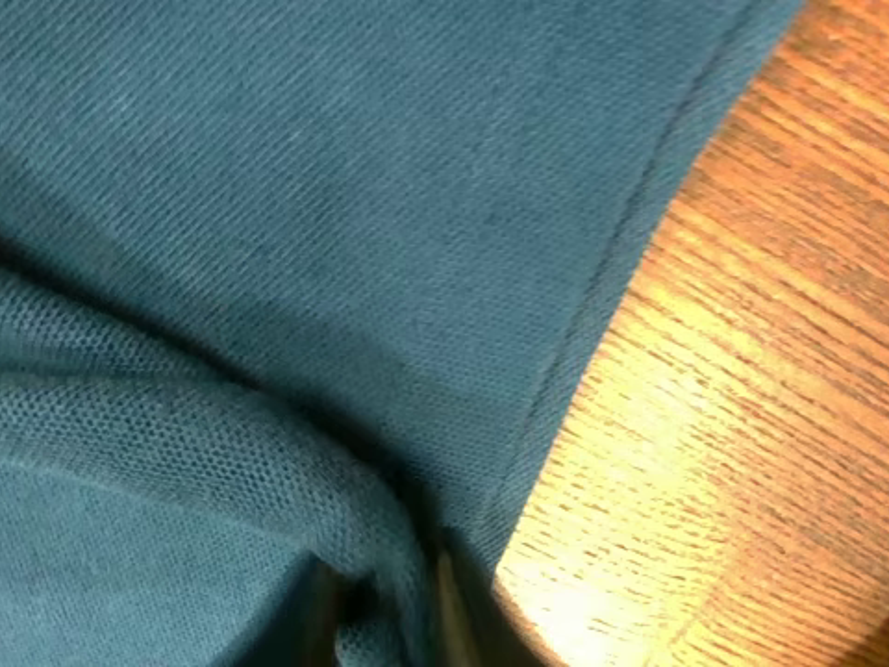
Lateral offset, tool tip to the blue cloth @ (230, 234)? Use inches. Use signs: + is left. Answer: 1
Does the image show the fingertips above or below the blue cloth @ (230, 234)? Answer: below
